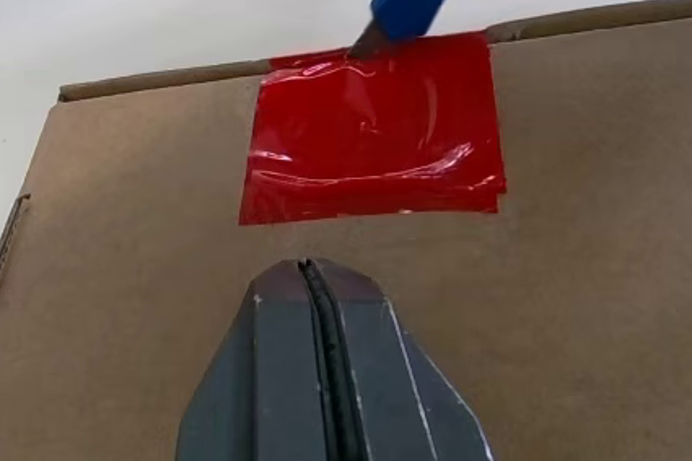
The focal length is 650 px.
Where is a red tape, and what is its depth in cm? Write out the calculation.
Position in the image: (383, 134)
Edge pixels: (253, 133), (496, 122)
Size in the image = sqrt((496 - 253)^2 + (133 - 122)^2) = 243 px
Actual size ≈ 4.5 cm
Distance from the camera = focal length * actual size / size in the image = 650 * 4.5 / 243 = 12.0 cm
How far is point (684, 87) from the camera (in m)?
0.107
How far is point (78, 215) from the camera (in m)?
0.128
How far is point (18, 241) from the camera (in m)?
0.128
